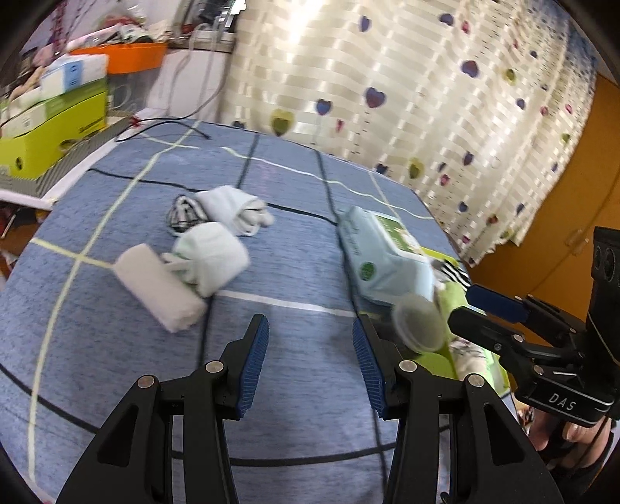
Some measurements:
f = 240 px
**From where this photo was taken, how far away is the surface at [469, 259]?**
roughly 977mm

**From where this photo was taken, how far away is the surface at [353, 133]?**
roughly 649mm

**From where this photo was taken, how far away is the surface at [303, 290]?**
roughly 266mm

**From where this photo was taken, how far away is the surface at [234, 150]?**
roughly 428mm

